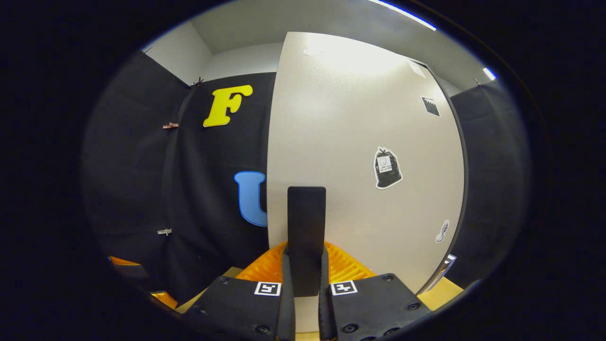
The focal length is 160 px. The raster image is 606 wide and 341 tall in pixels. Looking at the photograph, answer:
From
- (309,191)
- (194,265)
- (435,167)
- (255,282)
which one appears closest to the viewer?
(255,282)

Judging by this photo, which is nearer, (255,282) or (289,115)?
(255,282)

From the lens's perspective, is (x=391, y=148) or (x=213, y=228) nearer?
(x=391, y=148)

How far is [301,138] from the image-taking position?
0.546 ft

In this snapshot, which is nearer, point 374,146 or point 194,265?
point 374,146

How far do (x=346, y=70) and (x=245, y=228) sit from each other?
0.738m

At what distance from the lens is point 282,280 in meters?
0.074

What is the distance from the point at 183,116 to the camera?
0.695 meters

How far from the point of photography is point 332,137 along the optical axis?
0.169 meters

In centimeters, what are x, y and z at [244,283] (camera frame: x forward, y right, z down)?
(6.1, -3.5, 7.2)

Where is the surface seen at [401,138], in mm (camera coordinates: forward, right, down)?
(170, 132, -55)

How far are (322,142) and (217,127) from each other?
0.776 m

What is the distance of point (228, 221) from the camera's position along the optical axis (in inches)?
25.15

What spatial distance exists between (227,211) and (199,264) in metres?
0.467

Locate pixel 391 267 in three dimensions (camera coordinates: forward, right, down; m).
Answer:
(0.154, 0.127, 0.154)

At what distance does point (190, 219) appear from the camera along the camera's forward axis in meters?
0.627

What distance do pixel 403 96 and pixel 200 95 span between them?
1.129m

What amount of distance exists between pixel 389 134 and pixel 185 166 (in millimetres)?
922

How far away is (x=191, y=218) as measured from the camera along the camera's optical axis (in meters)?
0.629

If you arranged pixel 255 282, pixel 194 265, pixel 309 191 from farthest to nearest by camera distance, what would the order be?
pixel 194 265, pixel 309 191, pixel 255 282

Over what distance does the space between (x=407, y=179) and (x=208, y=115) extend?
0.978 meters

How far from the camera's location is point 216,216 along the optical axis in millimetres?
640

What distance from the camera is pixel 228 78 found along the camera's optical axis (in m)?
0.749
